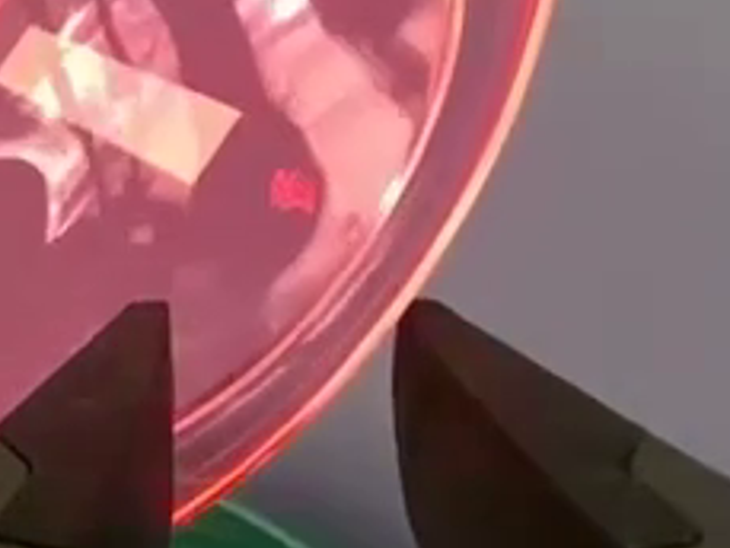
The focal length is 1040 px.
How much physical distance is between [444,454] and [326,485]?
0.203m

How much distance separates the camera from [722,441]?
25.4 centimetres

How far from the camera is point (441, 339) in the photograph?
0.097 metres

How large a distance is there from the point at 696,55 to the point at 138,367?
20.2 cm

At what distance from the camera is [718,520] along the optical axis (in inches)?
2.65

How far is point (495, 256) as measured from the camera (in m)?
0.277

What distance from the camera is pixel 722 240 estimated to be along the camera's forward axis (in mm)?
252

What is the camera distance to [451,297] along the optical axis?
283mm

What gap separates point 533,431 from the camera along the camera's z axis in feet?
0.261

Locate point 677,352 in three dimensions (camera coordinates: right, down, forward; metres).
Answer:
(0.070, 0.017, 0.257)

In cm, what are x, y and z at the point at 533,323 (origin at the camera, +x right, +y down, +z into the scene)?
(4.1, 1.2, 27.2)

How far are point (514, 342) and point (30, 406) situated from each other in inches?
8.18

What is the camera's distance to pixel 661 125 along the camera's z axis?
0.843 feet

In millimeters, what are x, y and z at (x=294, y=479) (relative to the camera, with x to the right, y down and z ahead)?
(-21, 58, 300)

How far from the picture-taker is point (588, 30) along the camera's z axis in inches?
10.37

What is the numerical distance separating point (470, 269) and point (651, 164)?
52mm
